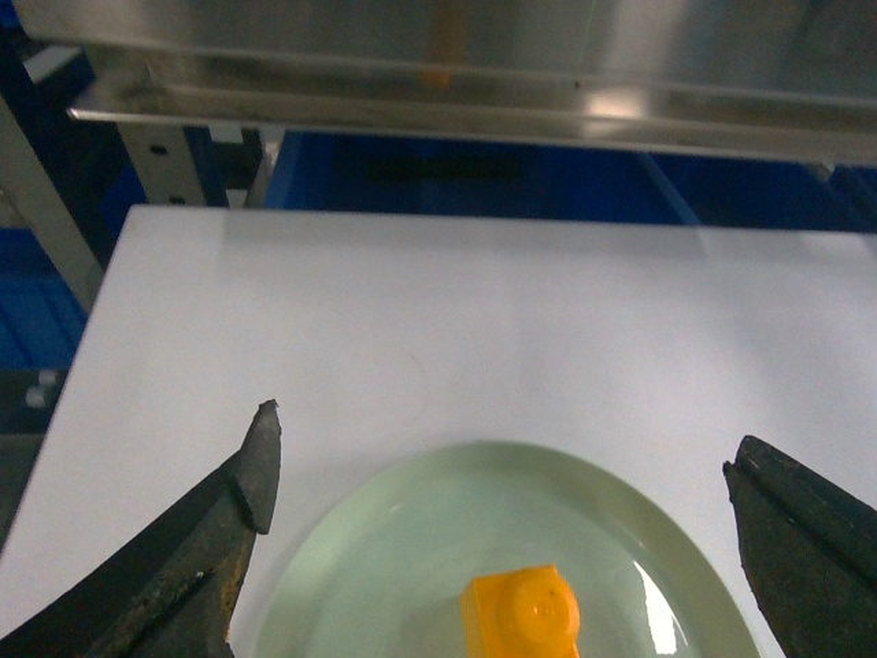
Q: Tell me which way, left or right, the TCP should go for the orange-yellow block.
A: Should be right.
Q: Which horizontal and vertical shift centers the end effector on the light blue plate?
A: Move the gripper 3.7 cm left and 11.9 cm down.
Q: vertical distance from gripper axis to the orange-yellow block (end-effector frame)?
A: A correction of 8.1 cm down.
